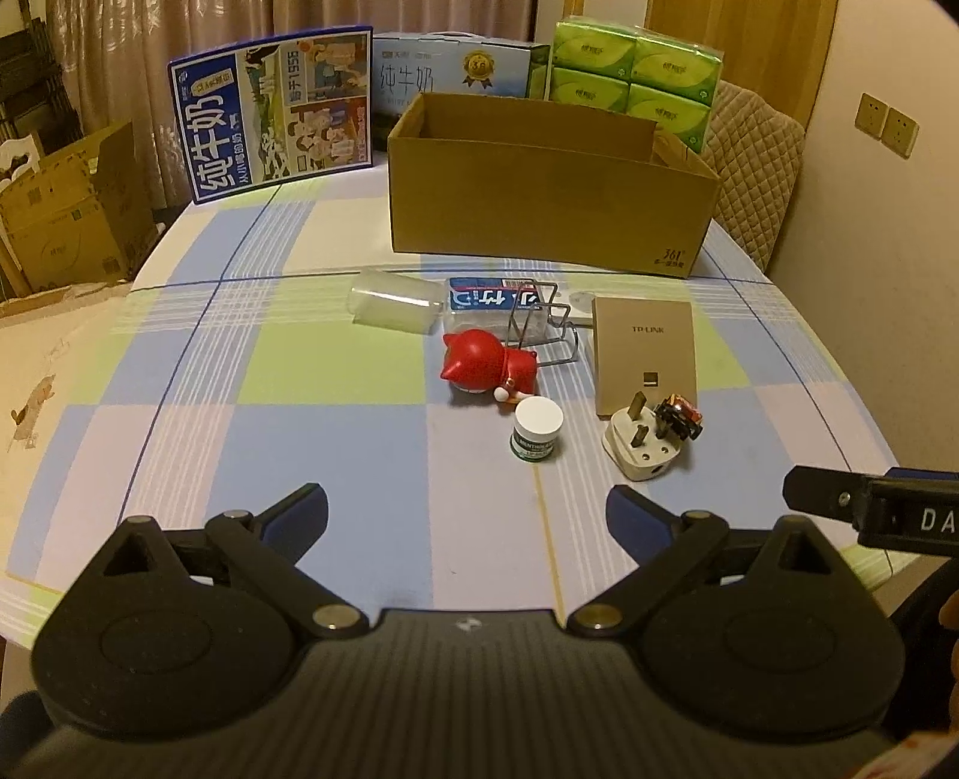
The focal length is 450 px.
<question>Tell me how long the red cat figurine at 478,364 is, end to end. In centimetres, please. Tell me briefly.</question>
<answer>About 6.5 cm.</answer>
<question>Which is nearer to us in this shot, the red cat figurine at 478,364 or the cardboard box at 494,177? Answer in a sentence.</question>
<answer>It looks like the red cat figurine is nearer.</answer>
<question>Not the length, the width: how wide is the red cat figurine at 478,364? In centimetres, please. Answer in a sentence.</question>
<answer>It measures about 3.9 cm.</answer>
<question>How distant is the red cat figurine at 478,364 from the blue label at 484,293? In centimetres, please. Tell me briefly.</question>
<answer>Roughly 8.9 cm in a straight line.</answer>
